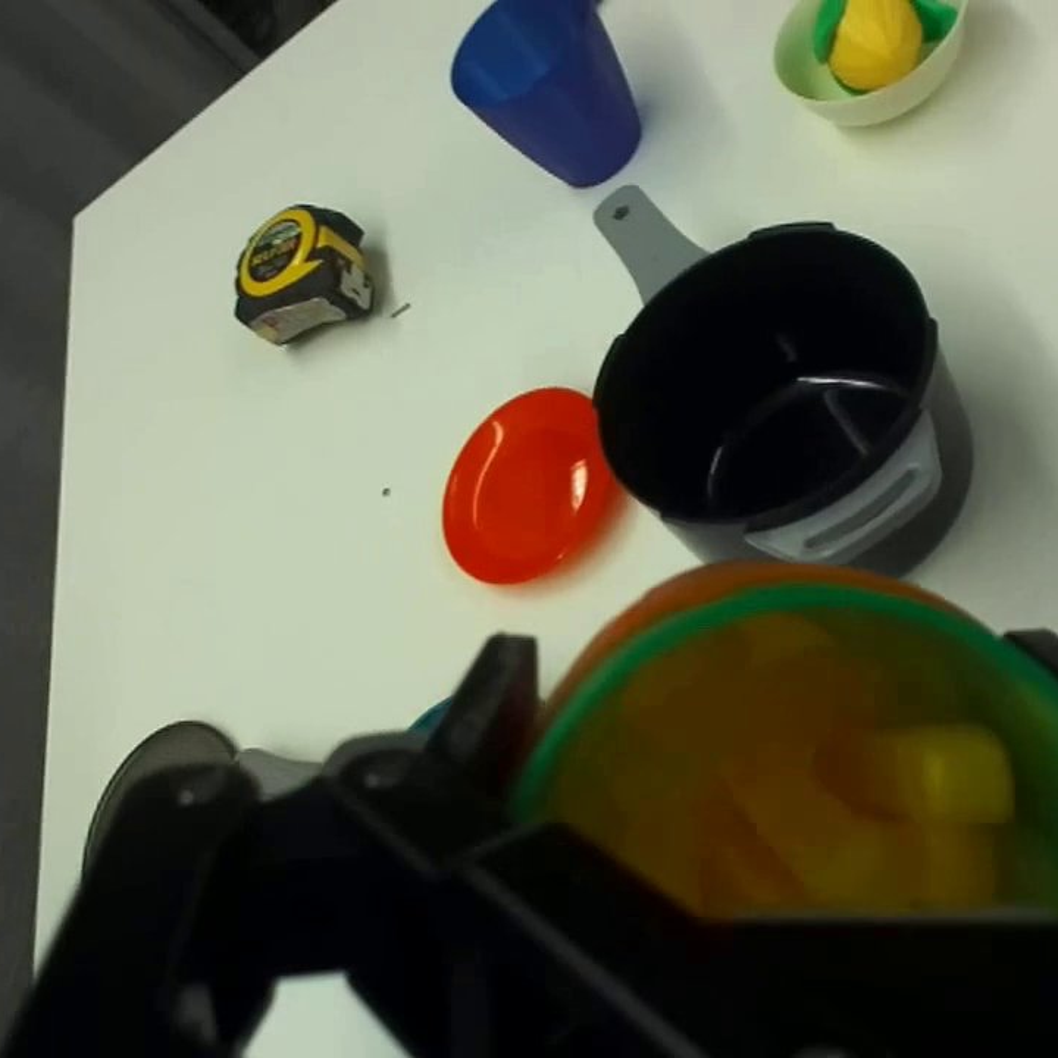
If the tape measure is to end up where the blue cup is now, must it go left or right in the camera view? right
If this image had been mistakenly mirrored left-to-right, on which side of the blue cup would the tape measure appear, right or left? right
